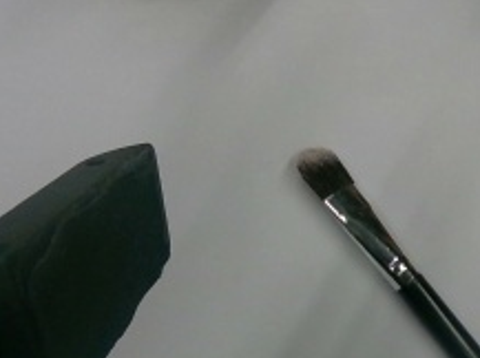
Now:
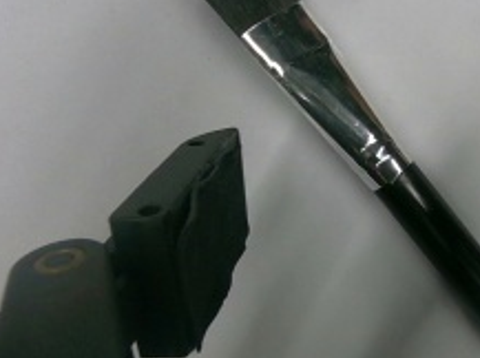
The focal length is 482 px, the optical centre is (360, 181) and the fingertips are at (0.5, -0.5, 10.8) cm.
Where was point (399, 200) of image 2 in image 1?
[414, 297]
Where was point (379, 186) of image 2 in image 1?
[400, 287]
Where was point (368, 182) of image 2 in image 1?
[393, 285]
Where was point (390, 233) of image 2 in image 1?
[406, 320]
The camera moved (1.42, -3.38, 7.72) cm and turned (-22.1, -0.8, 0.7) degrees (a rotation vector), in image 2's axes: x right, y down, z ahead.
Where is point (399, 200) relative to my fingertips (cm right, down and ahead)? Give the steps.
In image 1: (414, 297)
Lens distortion: small
Corrected for the turn = (414, 297) rotated by (22.1, 0.8, -0.7) degrees = (420, 108)
Disparity in y = 108 - 200 = -92 px
Pixels from centre = 108 - 181 = -73 px
Depth = (focal length * move down - pixels from centre * move ahead) / disparity = (482 * (-3.38) - (-73) * 7.72) / (-92) = (-1629.16 - (-563.56)) / (-92) = -1065.6 / (-92) = 11.6 cm
Right of the camera = (x - centre x) * depth / focal length = (399 - 360) * 11.6 / 482 = 0.9 cm
Down from the camera = (y - centre y) * depth / focal length = (200 - 181) * 11.6 / 482 = 0.5 cm
Offset = (right, down, depth) - fingertips = (0.9, 0.5, 11.6) - (0.5, -0.5, 10.8) = (0.4, 1.0, 0.8) cm
Is that point where the fingertips would close? maybe
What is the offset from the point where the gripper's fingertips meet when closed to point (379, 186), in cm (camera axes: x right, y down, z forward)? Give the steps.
In image 1: (400, 287)
Lens distortion: small
Corrected for the turn = (400, 287) rotated by (22.1, 0.8, -0.7) degrees = (407, 98)
Disparity in y = 98 - 186 = -88 px
Pixels from centre = 98 - 181 = -83 px
Depth = (focal length * move down - pixels from centre * move ahead) / disparity = (482 * (-3.38) - (-83) * 7.72) / (-88) = (-1629.16 - (-640.76)) / (-88) = -988.4 / (-88) = 11.2 cm
Right of the camera = (x - centre x) * depth / focal length = (379 - 360) * 11.2 / 482 = 0.4 cm
Down from the camera = (y - centre y) * depth / focal length = (186 - 181) * 11.2 / 482 = 0.1 cm
Offset = (right, down, depth) - fingertips = (0.4, 0.1, 11.2) - (0.5, -0.5, 10.8) = (-0.1, 0.6, 0.4) cm
Is that point where the fingertips would close? yes
